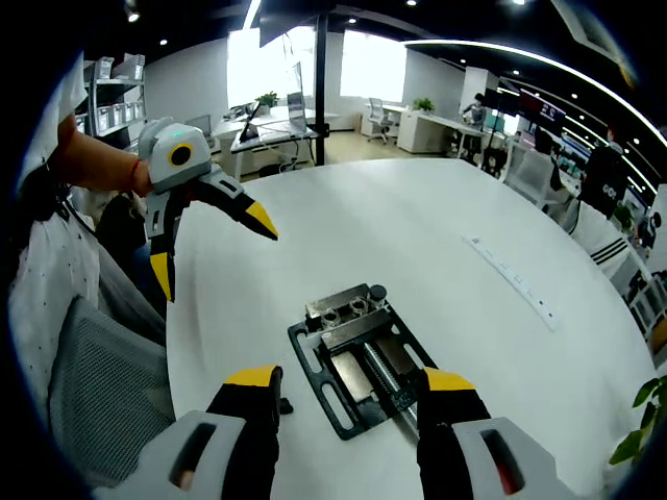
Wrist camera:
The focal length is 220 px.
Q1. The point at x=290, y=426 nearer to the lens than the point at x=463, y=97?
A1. Yes.

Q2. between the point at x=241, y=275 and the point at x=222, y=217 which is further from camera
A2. point at x=222, y=217

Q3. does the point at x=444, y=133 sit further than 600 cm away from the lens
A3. No.

